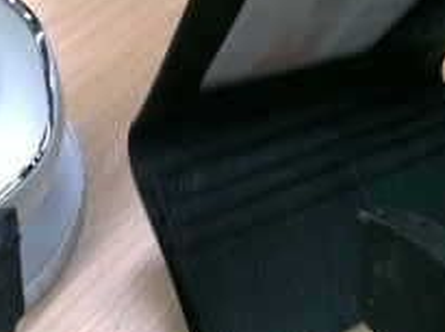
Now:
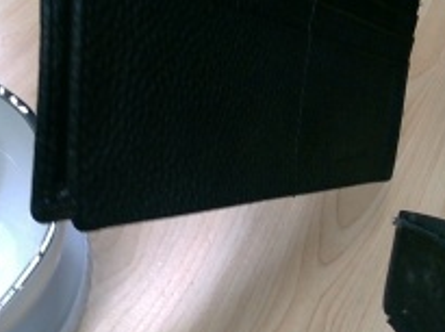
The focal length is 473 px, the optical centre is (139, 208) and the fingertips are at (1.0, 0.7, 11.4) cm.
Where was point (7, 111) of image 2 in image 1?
[1, 10]
